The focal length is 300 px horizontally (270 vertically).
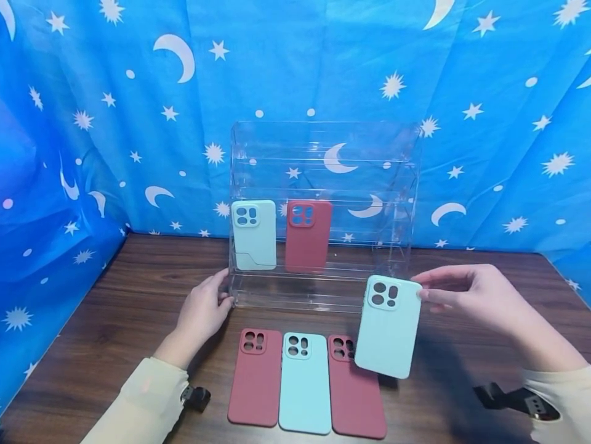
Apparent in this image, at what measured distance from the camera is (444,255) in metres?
0.781

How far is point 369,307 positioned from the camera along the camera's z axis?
1.517ft

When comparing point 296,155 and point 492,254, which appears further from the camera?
point 492,254

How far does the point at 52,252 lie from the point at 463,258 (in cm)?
86.9

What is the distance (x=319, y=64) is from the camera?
0.457 m

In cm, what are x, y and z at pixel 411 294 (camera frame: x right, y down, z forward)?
(16.5, 11.6, 45.1)

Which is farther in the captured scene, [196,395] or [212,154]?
[212,154]

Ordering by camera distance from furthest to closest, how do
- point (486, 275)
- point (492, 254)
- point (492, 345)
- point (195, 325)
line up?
1. point (492, 254)
2. point (492, 345)
3. point (195, 325)
4. point (486, 275)

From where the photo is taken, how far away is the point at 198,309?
0.455m

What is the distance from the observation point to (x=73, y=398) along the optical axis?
435 mm

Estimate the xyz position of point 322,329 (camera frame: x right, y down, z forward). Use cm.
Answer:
(4.9, 21.8, 55.3)

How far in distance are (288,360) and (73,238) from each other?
439 millimetres

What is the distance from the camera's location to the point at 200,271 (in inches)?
25.74

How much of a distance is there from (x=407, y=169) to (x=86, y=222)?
2.020 ft

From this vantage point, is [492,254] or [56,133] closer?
[56,133]

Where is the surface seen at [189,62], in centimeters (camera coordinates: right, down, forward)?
(-17.0, -28.5, 45.9)

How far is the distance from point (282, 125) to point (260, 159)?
0.284ft

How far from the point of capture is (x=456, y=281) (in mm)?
435

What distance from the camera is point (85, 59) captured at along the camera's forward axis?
46.3 centimetres

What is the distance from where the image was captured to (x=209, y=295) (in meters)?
0.474

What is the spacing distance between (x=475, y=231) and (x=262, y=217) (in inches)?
19.27

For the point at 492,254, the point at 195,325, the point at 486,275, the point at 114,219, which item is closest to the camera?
the point at 486,275

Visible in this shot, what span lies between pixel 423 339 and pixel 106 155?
72.2cm
